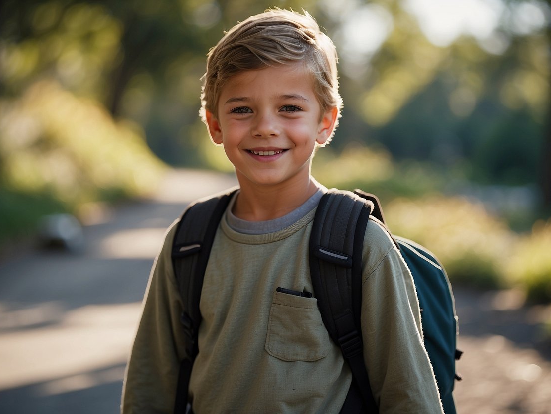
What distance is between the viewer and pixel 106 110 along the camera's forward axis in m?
28.5

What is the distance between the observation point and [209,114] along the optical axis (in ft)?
6.74

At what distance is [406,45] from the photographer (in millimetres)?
33544

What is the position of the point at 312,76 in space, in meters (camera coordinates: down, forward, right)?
(-0.40, 1.82, 0.12)

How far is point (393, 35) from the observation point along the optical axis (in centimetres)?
3311

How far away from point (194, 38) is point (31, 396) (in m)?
25.9

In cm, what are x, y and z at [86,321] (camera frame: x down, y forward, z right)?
(130, 671, -215)

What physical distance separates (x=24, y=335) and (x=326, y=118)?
528 centimetres

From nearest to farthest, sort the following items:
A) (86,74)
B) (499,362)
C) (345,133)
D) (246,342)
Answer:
(246,342) → (499,362) → (86,74) → (345,133)

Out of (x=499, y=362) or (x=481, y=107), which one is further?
(x=481, y=107)

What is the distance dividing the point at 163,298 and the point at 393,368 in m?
0.83

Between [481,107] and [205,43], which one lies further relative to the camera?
[481,107]

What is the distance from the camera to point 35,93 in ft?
61.9

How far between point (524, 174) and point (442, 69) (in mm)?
26084

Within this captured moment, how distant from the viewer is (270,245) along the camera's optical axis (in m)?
1.81

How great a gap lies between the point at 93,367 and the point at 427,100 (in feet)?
163

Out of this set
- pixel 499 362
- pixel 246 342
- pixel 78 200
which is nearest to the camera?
pixel 246 342

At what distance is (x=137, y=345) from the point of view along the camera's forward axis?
2.05 metres

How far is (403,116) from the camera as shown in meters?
47.9

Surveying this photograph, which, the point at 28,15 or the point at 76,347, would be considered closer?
the point at 76,347

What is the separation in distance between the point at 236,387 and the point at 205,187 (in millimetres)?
22901

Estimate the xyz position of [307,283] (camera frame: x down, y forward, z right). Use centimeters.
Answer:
(22, 170, 9)

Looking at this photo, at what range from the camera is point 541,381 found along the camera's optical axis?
468 centimetres
